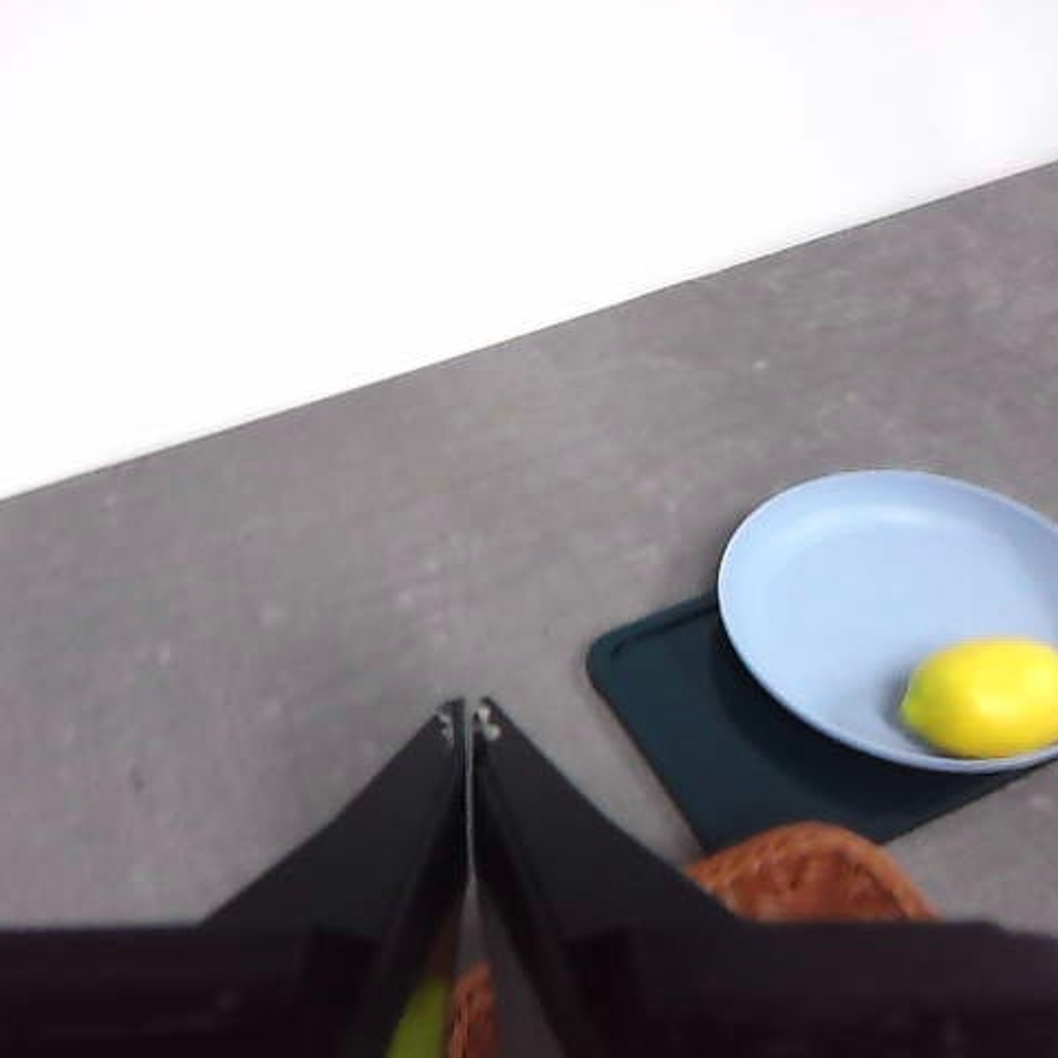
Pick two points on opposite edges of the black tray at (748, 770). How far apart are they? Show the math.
True size ≈ 17.8 cm
Edge pixels: (588, 654), (907, 830)
Size in the image = √((907 - 588)² + (830 - 654)²) = 364 px
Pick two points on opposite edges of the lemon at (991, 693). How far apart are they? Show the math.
True size ≈ 5.4 cm
Edge pixels: (991, 640), (991, 757)
Size in the image = 757 - 640 = 117 px
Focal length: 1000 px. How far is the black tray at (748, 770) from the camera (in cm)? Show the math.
Depth = focal length · true size / size in the image = 1000 · 17.8 / 364 = 48.9 cm
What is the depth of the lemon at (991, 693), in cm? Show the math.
Depth = focal length · true size / size in the image = 1000 · 5.4 / 117 = 46.2 cm
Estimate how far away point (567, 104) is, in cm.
71.5
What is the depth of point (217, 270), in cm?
69.1
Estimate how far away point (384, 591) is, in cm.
62.5
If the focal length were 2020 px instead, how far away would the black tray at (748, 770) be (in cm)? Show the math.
Depth = focal length · true size / size in the image = 2020 · 17.8 / 364 = 98.8 cm
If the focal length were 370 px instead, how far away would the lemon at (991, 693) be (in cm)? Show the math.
Depth = focal length · true size / size in the image = 370 · 5.4 / 117 = 17.1 cm
